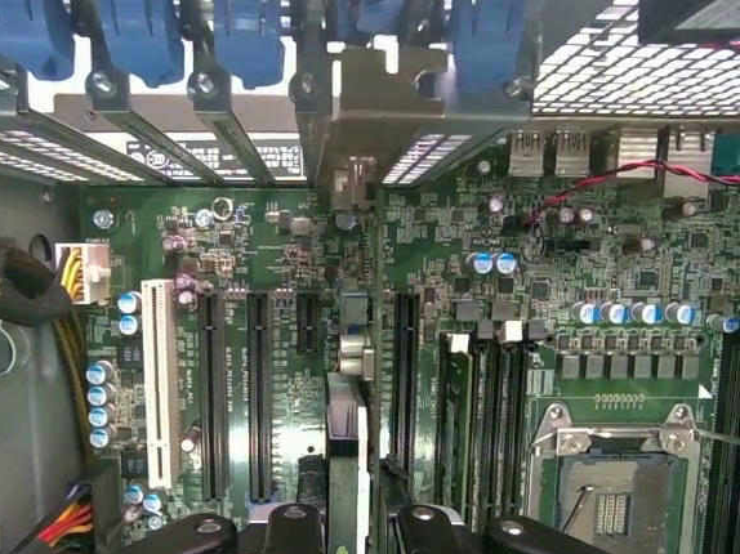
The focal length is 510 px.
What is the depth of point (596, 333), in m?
0.217
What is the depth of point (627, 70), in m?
0.129
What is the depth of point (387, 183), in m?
0.196
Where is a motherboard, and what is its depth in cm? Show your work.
Location: (535, 363)
Edges: (88, 337), (717, 387)
Span in pixels = sqrt((717 - 88)^2 + (387 - 337)^2) = 631 px
Actual span ≈ 27.4 cm
Depth = focal length * actual span / span in pixels = 510 * 27.4 / 631 = 22.1 cm
